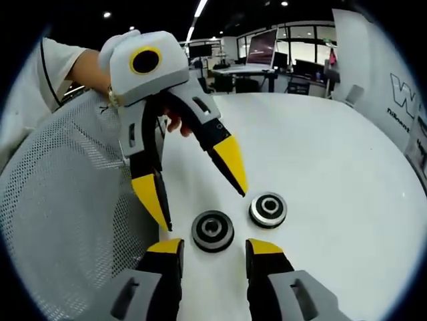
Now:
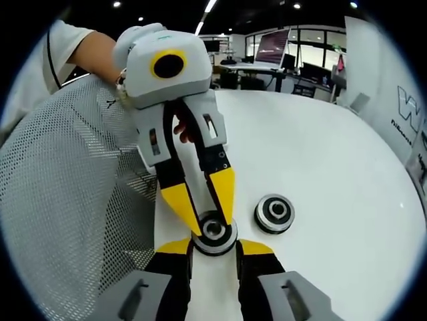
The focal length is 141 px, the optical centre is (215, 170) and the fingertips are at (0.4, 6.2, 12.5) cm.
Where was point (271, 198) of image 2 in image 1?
[264, 195]
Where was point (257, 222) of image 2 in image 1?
[251, 218]
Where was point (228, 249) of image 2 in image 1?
[226, 245]
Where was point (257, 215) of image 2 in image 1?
[251, 212]
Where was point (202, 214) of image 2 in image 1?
[201, 214]
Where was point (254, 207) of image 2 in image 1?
[248, 205]
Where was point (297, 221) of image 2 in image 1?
[291, 216]
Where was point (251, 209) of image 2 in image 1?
[245, 207]
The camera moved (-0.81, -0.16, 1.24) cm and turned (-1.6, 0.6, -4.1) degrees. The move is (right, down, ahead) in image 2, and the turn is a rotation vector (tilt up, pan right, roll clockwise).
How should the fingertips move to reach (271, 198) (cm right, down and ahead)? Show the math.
In image 1: (264, 195)
Lens distortion: too large to triangulate
Depth ~ 14.0 cm
Right of the camera ~ 6.0 cm
Down from the camera ~ 2.9 cm
From the fingertips = (right, down, depth) - fingertips = (6.0, 2.9, 14.0) - (0.4, 6.2, 12.5) = (5.6, -3.3, 1.5) cm
Between the fingers? no
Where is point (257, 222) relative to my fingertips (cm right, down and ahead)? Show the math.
In image 1: (251, 218)
Lens distortion: small
Corrected for the turn = (251, 218) rotated by (1.6, -0.6, 4.1) degrees = (246, 216)
Shift in x = 246 - 257 = -11 px
Pixels from centre = 246 - 215 = 31 px
Depth = (focal length * move right - pixels from centre * move ahead) / shift = (141 * (-0.81) - 31 * 1.24) / (-11) = (-114.21 - 38.44) / (-11) = -152.65 / (-11) = 13.9 cm
Right of the camera ~ 4.4 cm
Down from the camera ~ 5.5 cm
From the fingertips = (right, down, depth) - fingertips = (4.4, 5.5, 13.9) - (0.4, 6.2, 12.5) = (4.0, -0.7, 1.4) cm
Between the fingers? maybe
